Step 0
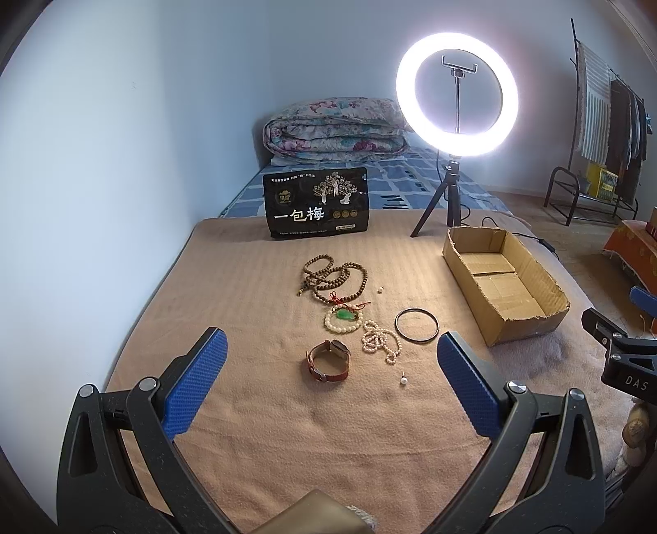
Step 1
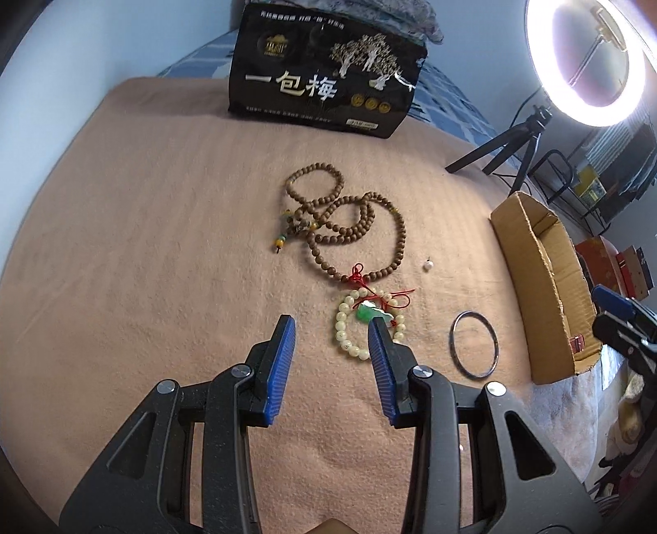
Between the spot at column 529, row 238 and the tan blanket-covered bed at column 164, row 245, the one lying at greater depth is the spot at column 529, row 238.
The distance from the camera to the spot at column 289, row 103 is 260 mm.
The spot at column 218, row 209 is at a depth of 199 mm.
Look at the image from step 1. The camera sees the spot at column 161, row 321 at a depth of 144 mm.
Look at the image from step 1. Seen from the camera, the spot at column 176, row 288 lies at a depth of 158 mm.
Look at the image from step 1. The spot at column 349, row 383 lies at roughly 163 mm from the camera.
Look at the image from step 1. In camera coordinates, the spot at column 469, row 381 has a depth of 185 mm.
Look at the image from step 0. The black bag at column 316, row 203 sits 556 mm from the camera.
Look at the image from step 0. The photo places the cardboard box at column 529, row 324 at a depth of 269 mm.
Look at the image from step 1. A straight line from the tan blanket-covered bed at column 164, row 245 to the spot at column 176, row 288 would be 39 mm long.
